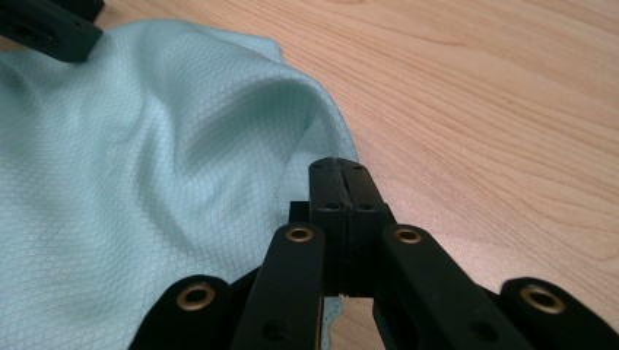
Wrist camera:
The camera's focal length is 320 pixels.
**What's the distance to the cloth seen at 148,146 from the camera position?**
Roughly 142 mm.

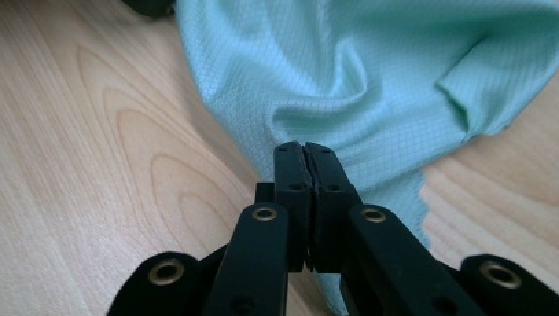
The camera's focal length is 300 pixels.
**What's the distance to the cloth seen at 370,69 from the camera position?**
Roughly 136 mm.

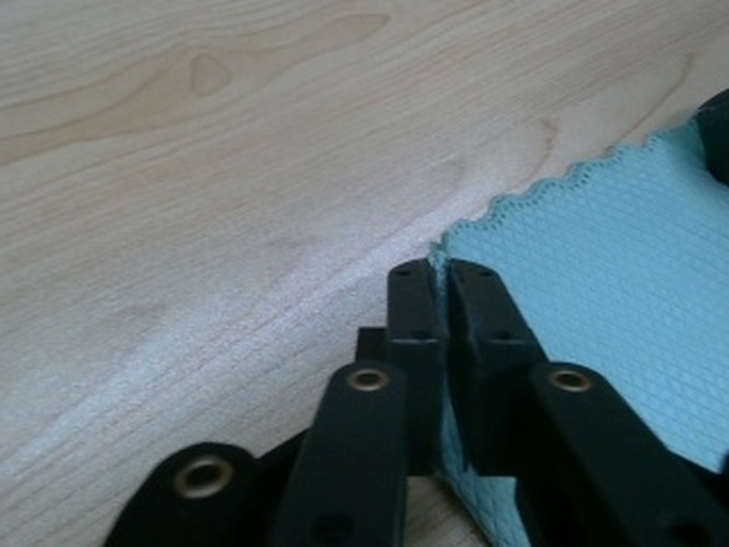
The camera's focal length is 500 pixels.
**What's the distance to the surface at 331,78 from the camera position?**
Roughly 142 mm.

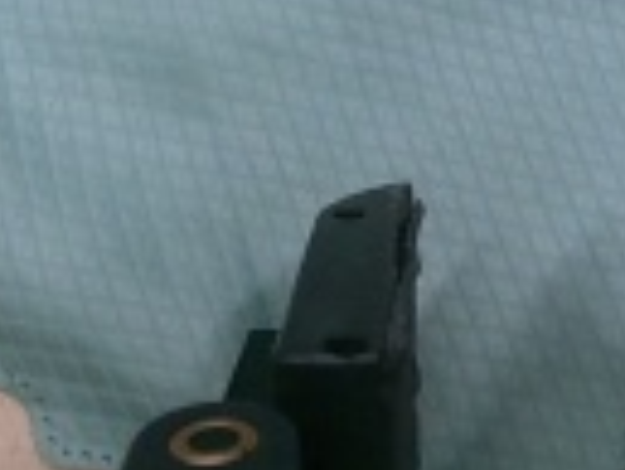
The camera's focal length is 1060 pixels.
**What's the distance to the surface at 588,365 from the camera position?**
Roughly 110 mm.

